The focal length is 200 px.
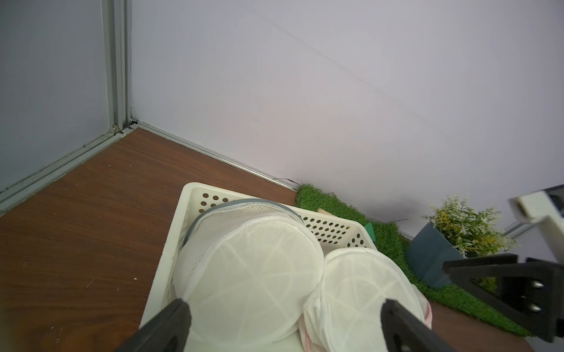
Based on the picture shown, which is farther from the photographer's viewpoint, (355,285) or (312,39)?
(312,39)

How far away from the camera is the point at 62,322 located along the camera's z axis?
18.9cm

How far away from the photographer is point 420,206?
0.608 metres

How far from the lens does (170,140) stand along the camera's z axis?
465 millimetres

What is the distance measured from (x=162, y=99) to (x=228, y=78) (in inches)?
6.75

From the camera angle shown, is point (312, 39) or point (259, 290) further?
point (312, 39)

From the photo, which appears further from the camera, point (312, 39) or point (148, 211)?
point (312, 39)

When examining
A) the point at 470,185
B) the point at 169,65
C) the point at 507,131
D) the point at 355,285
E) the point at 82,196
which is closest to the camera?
the point at 355,285

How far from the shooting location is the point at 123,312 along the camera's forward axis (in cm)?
21.4

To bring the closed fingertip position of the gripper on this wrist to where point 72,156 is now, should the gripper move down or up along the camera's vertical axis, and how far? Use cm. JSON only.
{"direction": "up", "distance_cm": 10.7}

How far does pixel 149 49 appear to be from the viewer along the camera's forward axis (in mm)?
416

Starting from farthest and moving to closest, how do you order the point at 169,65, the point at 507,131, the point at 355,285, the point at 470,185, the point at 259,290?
the point at 470,185 > the point at 507,131 > the point at 169,65 > the point at 355,285 > the point at 259,290

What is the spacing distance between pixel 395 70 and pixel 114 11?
0.548 metres

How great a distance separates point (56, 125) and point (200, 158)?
227 millimetres

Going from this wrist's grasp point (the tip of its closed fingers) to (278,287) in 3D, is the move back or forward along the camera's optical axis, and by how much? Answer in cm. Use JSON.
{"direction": "forward", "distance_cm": 13.4}

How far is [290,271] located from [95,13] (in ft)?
1.608

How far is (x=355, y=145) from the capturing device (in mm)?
519

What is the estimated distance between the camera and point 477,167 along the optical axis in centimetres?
52.8

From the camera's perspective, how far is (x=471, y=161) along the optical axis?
51.8 cm

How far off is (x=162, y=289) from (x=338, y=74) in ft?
1.539

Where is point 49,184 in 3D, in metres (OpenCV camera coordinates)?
(-0.332, -0.011, 0.281)

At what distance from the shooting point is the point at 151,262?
0.869ft

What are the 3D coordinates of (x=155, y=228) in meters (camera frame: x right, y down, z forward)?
(-0.194, 0.052, 0.302)

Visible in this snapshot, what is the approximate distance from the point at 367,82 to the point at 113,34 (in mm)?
506

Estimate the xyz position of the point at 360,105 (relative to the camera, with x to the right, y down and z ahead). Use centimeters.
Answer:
(18.4, -18.9, 46.4)

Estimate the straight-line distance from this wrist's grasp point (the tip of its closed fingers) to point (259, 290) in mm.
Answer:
138

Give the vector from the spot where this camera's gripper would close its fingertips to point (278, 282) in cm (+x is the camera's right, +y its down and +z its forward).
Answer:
(-0.5, 4.8, 13.2)
